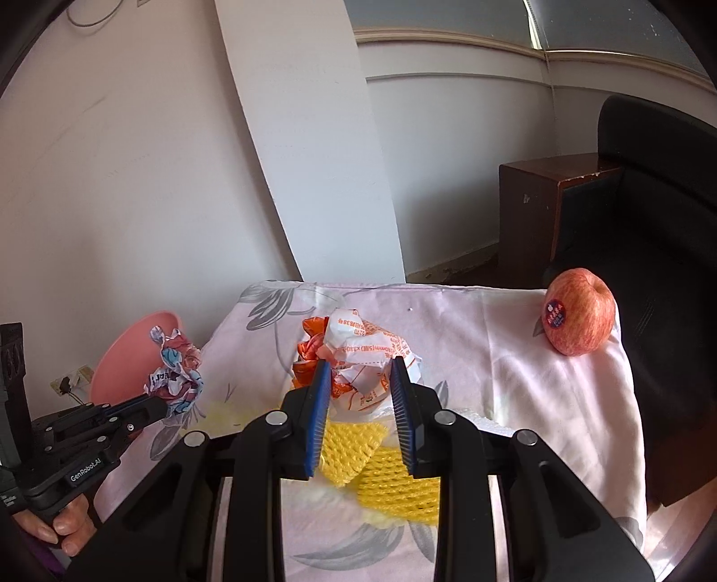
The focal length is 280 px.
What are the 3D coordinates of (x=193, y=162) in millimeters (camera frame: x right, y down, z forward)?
(-416, -331, 536)

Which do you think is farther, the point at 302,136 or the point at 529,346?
the point at 302,136

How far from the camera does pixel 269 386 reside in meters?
0.27

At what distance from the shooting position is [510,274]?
0.67 meters

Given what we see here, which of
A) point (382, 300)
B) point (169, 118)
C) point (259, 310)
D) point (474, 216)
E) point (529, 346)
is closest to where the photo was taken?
point (529, 346)

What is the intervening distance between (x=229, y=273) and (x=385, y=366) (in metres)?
0.72

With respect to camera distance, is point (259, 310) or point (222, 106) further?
point (222, 106)

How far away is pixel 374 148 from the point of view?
567mm

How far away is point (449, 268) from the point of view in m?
1.11

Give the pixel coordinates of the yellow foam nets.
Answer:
[371,452]

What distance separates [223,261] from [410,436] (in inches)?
29.81

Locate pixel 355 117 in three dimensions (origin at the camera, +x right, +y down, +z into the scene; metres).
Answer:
(-0.012, -0.392, 0.515)

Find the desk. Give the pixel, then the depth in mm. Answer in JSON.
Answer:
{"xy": [515, 358], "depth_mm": 226}

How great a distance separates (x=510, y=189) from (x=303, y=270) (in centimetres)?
54.6

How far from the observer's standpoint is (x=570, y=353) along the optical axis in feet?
0.65

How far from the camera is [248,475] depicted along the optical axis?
0.05m

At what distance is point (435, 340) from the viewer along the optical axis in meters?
0.27

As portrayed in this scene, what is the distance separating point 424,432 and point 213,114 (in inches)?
29.04

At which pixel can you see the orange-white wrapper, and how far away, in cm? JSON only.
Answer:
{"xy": [363, 353], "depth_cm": 12.1}

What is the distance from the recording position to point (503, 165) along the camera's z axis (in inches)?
20.93
